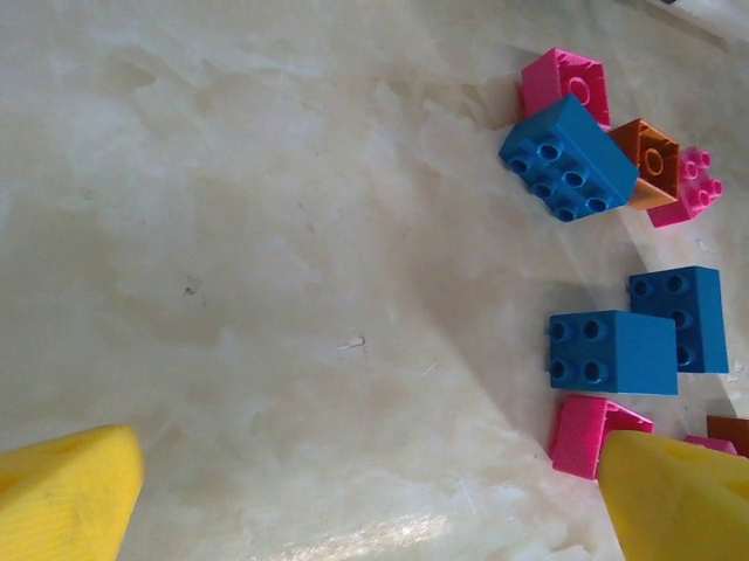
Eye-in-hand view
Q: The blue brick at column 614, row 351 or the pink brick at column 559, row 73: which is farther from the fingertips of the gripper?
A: The pink brick.
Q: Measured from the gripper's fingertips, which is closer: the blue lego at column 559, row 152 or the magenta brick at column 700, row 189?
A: The blue lego.
